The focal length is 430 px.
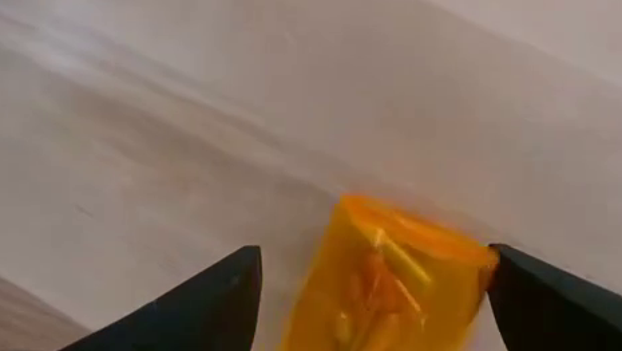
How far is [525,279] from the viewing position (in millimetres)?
83

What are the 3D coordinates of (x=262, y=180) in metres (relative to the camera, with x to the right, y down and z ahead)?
(-0.014, 0.001, 0.127)

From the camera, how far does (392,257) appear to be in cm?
10.1

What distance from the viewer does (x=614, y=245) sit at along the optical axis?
0.351 feet

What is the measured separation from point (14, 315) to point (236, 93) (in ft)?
0.356

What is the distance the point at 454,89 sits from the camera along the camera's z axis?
114 mm

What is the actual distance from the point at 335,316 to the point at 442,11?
84 millimetres

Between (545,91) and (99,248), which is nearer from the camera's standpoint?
(545,91)

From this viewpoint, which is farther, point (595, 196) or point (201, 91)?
point (201, 91)

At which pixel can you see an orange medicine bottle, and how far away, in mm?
(368, 315), 102 mm

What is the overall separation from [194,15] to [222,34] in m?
0.010

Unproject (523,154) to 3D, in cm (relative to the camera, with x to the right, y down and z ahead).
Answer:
(5.6, -0.5, 11.1)

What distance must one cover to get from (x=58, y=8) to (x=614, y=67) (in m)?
0.161

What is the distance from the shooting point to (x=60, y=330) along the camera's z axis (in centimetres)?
14.6

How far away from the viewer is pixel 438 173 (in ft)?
0.381

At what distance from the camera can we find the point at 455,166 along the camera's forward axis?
11.5 centimetres

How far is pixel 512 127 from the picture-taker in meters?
0.111

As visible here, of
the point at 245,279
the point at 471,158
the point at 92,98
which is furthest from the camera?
the point at 92,98
